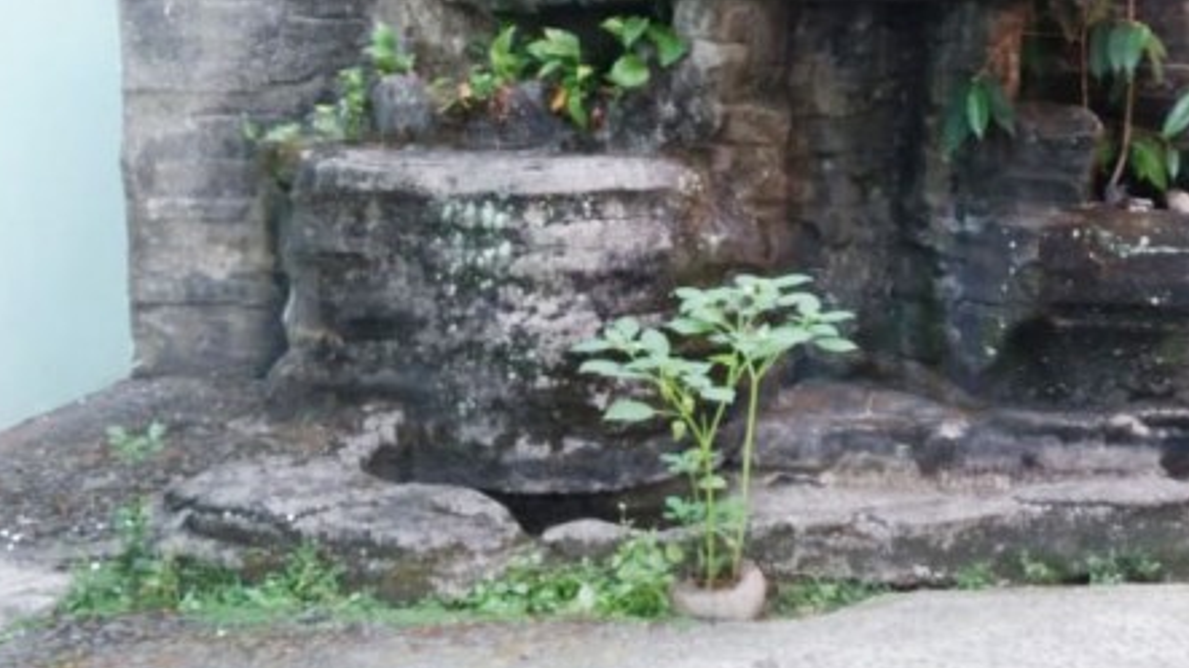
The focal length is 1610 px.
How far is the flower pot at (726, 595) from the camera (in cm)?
275.4
